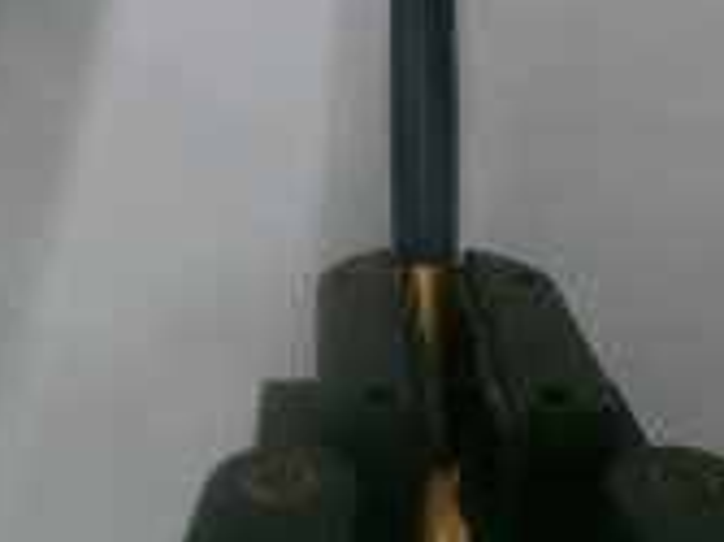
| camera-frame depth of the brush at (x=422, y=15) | 10.8 cm. |
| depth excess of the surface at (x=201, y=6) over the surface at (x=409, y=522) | 4.4 cm. |
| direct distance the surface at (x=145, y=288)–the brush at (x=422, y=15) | 4.8 cm. |
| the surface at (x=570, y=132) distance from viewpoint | 12.1 cm. |
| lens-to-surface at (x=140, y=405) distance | 11.7 cm. |
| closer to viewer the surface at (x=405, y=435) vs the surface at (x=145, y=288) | The surface at (x=405, y=435). |
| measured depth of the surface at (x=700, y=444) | 12.0 cm. |
